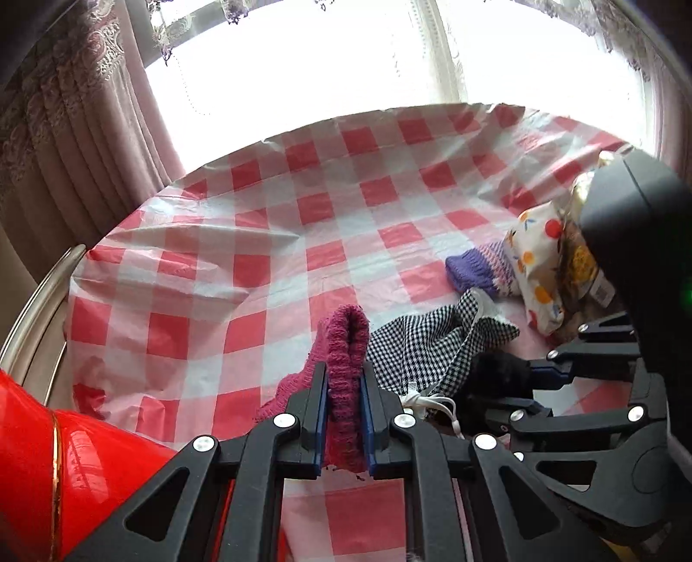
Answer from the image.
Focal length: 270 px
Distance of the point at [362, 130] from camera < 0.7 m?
yes
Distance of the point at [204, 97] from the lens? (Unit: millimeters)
389 mm
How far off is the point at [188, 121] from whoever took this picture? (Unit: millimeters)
414 mm
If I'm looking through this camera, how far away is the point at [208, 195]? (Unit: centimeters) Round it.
44 cm
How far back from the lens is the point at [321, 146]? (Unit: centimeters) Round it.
43 cm
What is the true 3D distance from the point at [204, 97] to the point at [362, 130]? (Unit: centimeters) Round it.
35 cm
